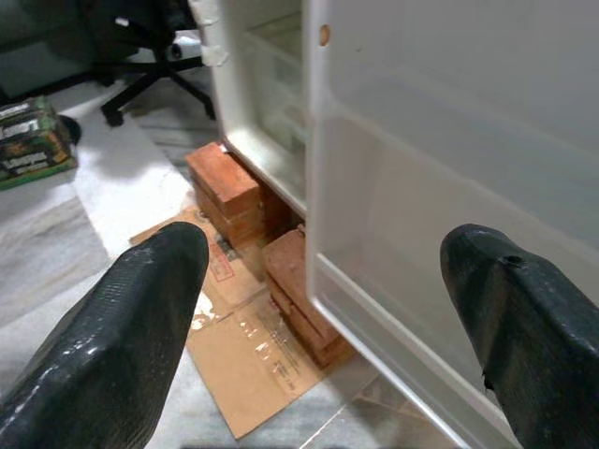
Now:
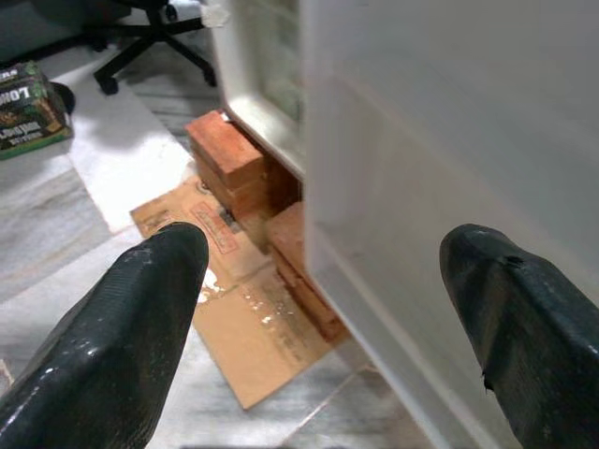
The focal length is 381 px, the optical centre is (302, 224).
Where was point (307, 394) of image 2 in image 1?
[300, 423]
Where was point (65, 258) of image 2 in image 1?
[63, 284]
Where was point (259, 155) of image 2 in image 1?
[255, 185]
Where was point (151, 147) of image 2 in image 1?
[152, 177]
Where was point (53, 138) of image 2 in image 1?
[59, 168]
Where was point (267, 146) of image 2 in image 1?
[263, 176]
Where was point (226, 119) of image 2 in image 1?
[225, 150]
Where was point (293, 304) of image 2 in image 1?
[287, 331]
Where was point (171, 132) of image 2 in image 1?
[172, 162]
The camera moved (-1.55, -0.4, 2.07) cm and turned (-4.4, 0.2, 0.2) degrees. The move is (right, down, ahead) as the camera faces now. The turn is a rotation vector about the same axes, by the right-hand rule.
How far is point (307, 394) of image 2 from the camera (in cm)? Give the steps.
In image 1: (300, 423)
Lens distortion: small
With the camera's turn undone = (300, 423) rotated by (4.4, -0.2, -0.2) degrees = (299, 387)
Parallax in x = 299 - 307 = -8 px, too small to triangulate
Depth: about 74.3 cm
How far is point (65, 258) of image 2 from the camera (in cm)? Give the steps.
In image 1: (63, 284)
Lens distortion: small
With the camera's turn undone = (63, 284) rotated by (4.4, -0.2, -0.2) degrees = (64, 255)
Parallax in y = 255 - 258 = -3 px, too small to triangulate
Depth: about 92.7 cm
